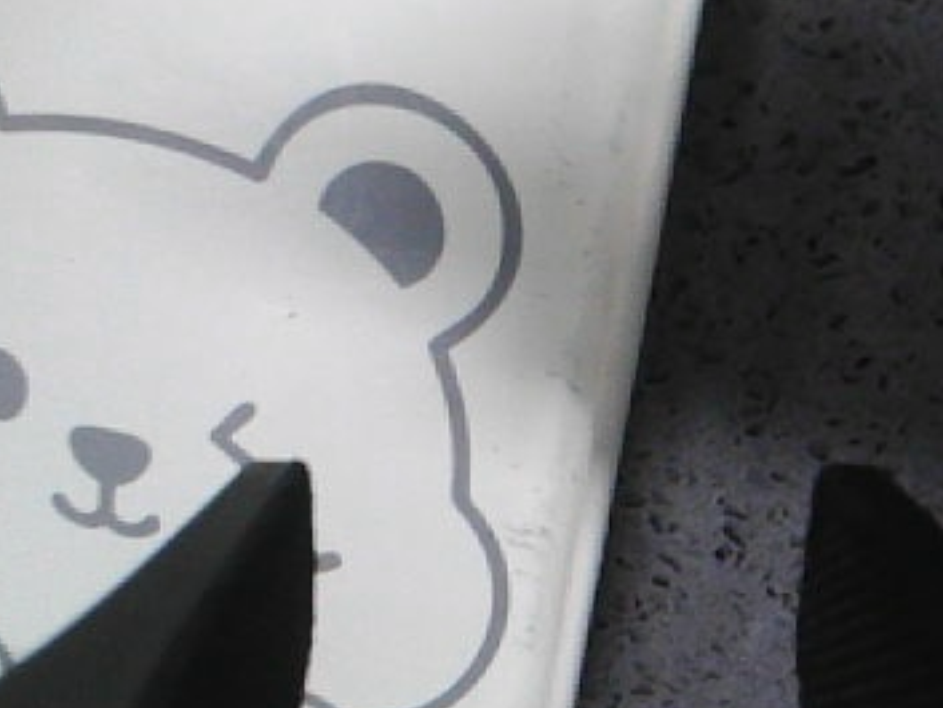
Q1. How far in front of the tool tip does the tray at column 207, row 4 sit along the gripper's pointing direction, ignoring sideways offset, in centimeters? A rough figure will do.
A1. 7 centimeters

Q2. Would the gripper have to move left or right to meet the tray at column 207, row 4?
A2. left

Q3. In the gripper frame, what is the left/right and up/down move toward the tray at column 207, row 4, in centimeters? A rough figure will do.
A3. 5 centimeters to the left and 4 centimeters up

